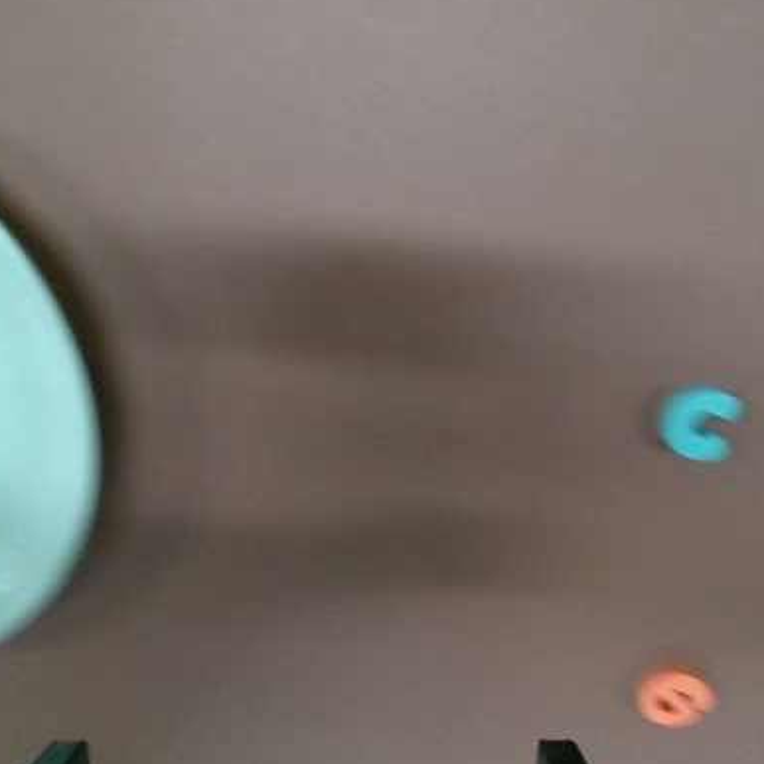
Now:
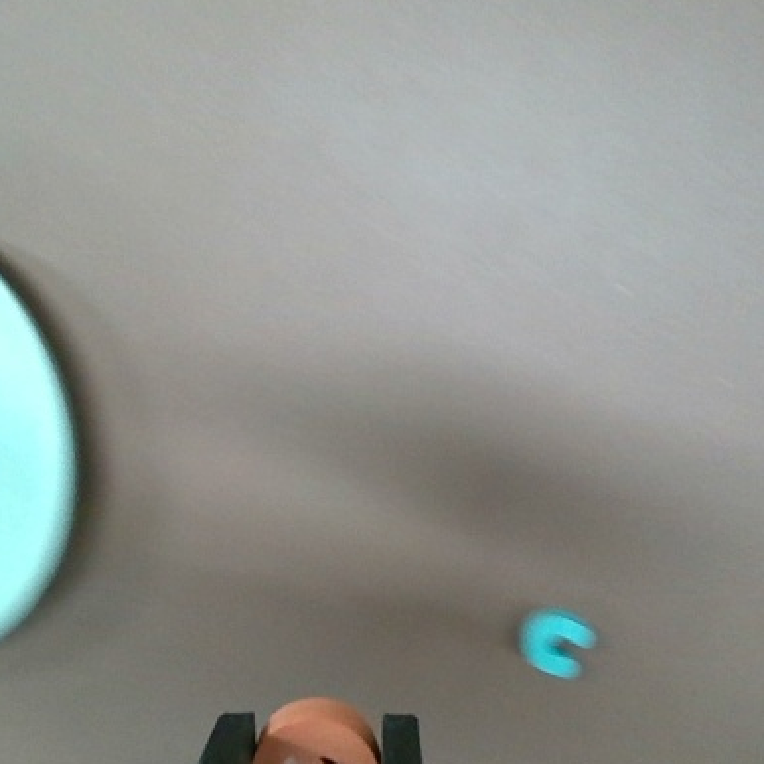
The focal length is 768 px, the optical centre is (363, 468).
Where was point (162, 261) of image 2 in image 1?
[120, 72]
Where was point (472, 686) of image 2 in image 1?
[610, 499]
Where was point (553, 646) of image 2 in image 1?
[696, 427]
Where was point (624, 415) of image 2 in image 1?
[744, 127]
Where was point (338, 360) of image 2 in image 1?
[379, 147]
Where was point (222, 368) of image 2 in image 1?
[233, 197]
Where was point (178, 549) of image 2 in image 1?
[234, 438]
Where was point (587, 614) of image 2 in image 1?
[729, 383]
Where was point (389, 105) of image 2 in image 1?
out of view
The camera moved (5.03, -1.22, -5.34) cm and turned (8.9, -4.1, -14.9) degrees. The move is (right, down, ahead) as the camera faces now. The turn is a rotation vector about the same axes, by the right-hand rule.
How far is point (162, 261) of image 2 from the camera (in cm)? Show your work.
Match in image 1: (120, 72)
Lens distortion: small
Without the rotation = (120, 72) rotated by (-8.9, 4.1, 14.9) degrees = (278, 179)
Shift in x = 278 - 162 = 116 px
Pixels from centre = 278 - 363 = -85 px
Depth = (focal length · move right - pixels from centre · move ahead) / shift = (768 · 5.03 - (-85) · (-5.34)) / 116 = (3863.04 - 453.9) / 116 = 3409.14 / 116 = 29.4 cm
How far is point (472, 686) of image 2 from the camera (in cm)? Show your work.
Match in image 1: (610, 499)
Lens distortion: small
Without the rotation = (610, 499) rotated by (-8.9, 4.1, 14.9) degrees = (646, 695)
Shift in x = 646 - 472 = 174 px
Pixels from centre = 646 - 363 = 283 px
Depth = (focal length · move right - pixels from centre · move ahead) / shift = (768 · 5.03 - 283 · (-5.34)) / 174 = (3863.04 - (-1511.22)) / 174 = 5374.26 / 174 = 30.9 cm
